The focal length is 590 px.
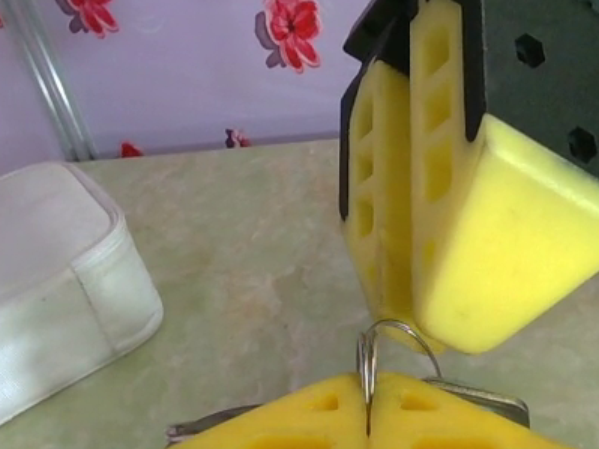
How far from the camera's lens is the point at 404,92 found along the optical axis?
0.132 m

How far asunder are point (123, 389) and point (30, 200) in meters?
0.193

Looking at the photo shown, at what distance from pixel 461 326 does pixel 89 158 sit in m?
0.883

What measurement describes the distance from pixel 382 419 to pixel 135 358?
42.1 centimetres

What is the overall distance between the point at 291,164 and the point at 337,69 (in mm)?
143

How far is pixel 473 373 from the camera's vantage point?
1.215 feet

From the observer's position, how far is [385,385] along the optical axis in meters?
0.085

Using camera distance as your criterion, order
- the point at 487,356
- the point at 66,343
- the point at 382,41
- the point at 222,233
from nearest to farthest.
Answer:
the point at 382,41 < the point at 487,356 < the point at 66,343 < the point at 222,233

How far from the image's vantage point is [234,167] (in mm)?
725

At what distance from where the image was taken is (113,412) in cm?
42.4

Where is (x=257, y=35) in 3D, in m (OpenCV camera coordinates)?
(-0.053, -0.240, 0.743)

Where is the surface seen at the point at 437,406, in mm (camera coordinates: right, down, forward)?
(19, 24, 79)

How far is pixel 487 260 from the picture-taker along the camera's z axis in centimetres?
9.4

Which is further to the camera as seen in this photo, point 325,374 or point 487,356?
point 325,374

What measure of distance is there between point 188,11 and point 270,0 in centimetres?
11.3

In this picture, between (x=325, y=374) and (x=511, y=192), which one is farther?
(x=325, y=374)

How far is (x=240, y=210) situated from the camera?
2.058 feet

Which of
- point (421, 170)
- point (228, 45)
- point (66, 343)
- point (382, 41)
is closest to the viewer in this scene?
point (421, 170)

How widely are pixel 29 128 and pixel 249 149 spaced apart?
12.35 inches

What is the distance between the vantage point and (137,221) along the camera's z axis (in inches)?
26.07

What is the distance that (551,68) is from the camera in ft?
0.299

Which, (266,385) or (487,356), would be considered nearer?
(487,356)

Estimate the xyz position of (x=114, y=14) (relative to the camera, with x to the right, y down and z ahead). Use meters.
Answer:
(-0.241, -0.276, 0.783)
